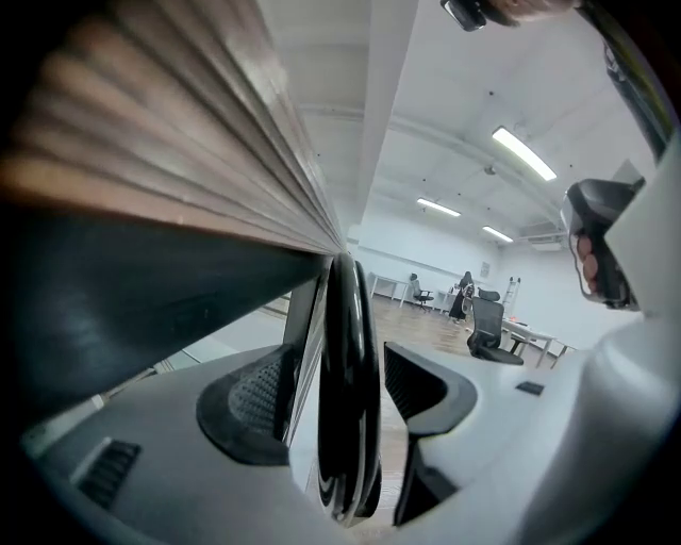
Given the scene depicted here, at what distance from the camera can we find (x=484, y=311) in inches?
60.73

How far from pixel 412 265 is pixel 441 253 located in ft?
3.65

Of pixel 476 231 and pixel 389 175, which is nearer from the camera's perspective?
pixel 389 175

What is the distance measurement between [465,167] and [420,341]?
3.57 m

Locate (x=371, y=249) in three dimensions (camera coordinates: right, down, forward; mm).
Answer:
(1043, -634, 5215)

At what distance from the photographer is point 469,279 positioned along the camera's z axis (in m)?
4.10

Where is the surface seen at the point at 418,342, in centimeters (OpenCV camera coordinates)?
(125.0, 117.2, 229.0)

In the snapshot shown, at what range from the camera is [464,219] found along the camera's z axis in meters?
4.59

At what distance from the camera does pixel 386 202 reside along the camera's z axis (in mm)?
4988

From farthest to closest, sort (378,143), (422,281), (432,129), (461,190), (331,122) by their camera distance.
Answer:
1. (422,281)
2. (461,190)
3. (331,122)
4. (432,129)
5. (378,143)

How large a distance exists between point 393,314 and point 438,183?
11.408 ft

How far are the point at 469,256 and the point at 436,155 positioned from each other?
3965 millimetres

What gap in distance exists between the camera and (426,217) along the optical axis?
16.096ft

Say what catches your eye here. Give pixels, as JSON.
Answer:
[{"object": "white ceiling carrying strip lights", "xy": [525, 154]}]

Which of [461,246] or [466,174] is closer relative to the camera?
[466,174]

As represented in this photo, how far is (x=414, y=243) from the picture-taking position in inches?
198.84

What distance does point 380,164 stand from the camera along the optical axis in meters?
3.51

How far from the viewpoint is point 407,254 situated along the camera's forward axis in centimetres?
511.3
